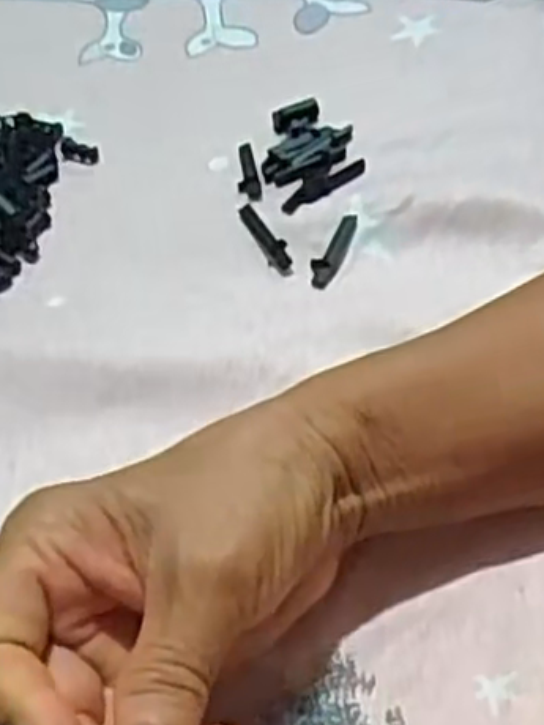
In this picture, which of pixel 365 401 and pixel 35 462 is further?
pixel 35 462

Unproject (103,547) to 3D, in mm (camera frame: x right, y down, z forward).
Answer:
(-43, 48, 267)

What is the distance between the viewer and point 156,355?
0.389 metres

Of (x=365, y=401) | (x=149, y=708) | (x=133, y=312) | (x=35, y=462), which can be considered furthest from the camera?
(x=133, y=312)

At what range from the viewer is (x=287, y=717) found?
1.009 feet

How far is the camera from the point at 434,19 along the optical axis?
0.509 m

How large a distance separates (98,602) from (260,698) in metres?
0.074

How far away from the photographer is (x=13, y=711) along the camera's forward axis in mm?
240

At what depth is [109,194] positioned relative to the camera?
1.485 feet

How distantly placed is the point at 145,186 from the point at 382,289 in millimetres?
117

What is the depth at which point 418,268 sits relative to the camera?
1.365ft

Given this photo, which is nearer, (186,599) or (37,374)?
(186,599)

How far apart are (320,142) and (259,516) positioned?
0.772 ft

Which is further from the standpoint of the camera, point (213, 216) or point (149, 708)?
point (213, 216)

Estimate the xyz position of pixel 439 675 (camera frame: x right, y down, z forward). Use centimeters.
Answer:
(5.2, 9.7, 31.9)

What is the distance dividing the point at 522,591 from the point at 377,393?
0.086m

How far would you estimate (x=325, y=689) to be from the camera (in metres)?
0.316

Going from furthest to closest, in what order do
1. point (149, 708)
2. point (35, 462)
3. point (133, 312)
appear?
1. point (133, 312)
2. point (35, 462)
3. point (149, 708)

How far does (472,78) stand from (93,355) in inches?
8.95

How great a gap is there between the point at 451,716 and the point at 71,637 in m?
0.120

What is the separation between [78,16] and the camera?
519mm

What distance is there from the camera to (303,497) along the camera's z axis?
0.279 m

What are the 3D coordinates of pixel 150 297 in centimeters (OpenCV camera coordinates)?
(-4.9, -2.6, 41.5)
